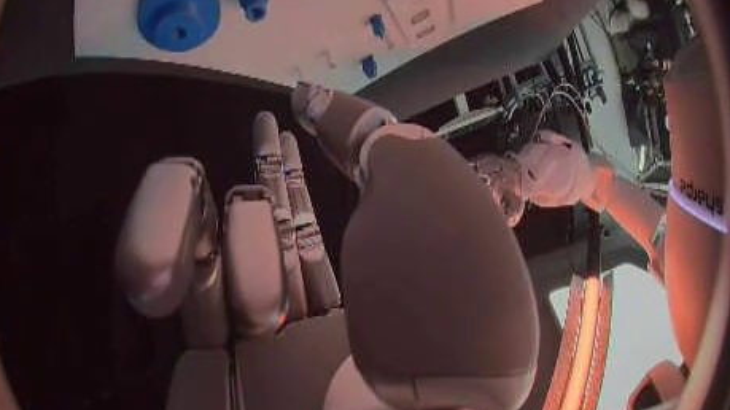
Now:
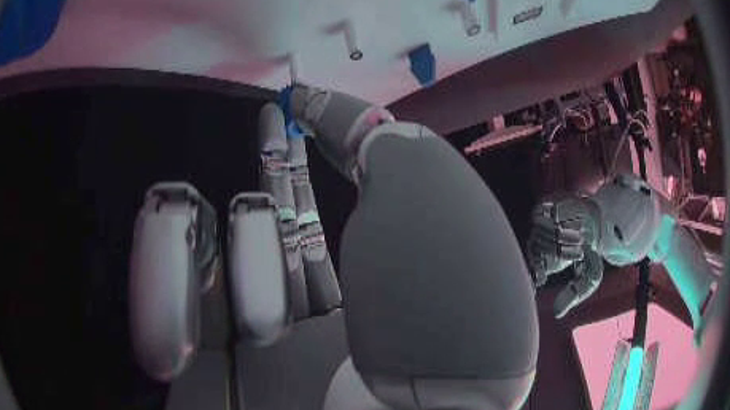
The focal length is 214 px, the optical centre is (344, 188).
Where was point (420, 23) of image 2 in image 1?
[366, 42]
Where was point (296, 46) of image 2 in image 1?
[301, 58]
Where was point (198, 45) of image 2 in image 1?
[255, 56]
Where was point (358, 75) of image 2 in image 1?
[333, 72]
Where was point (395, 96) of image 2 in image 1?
[358, 84]
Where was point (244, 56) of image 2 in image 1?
[275, 63]
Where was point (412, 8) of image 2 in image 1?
[360, 36]
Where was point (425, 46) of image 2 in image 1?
[371, 53]
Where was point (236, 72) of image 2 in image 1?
[268, 71]
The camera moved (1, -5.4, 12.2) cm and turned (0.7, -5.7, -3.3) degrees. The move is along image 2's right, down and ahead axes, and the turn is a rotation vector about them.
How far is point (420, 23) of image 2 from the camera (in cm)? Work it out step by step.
In image 1: (366, 42)
Lens distortion: too large to triangulate
Estimated depth: about 12.2 cm
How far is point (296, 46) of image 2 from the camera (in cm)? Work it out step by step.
In image 1: (301, 58)
Lens distortion: too large to triangulate
Estimated depth: about 12.0 cm
